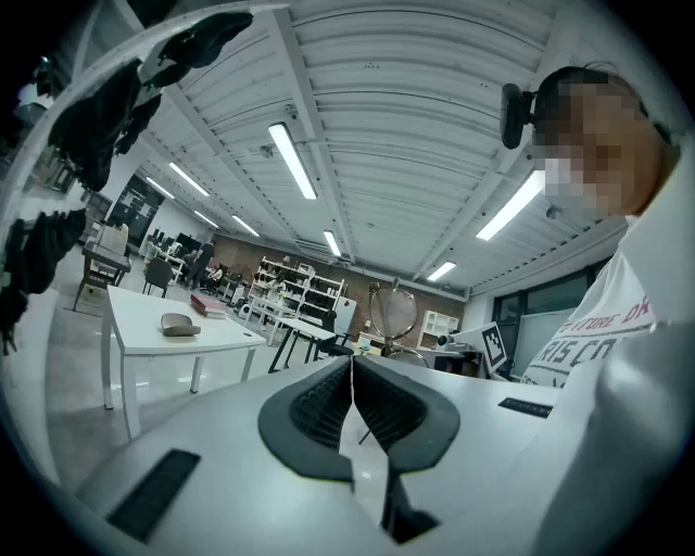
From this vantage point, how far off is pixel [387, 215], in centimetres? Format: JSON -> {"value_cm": 276.5}
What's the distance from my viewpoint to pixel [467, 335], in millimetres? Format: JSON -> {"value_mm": 201}
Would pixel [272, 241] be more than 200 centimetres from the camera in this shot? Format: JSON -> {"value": true}
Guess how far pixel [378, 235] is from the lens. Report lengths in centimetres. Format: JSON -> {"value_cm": 352.3}
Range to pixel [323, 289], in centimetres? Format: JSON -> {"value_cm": 470.4}
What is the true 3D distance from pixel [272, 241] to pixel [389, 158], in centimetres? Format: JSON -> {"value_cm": 449.4}
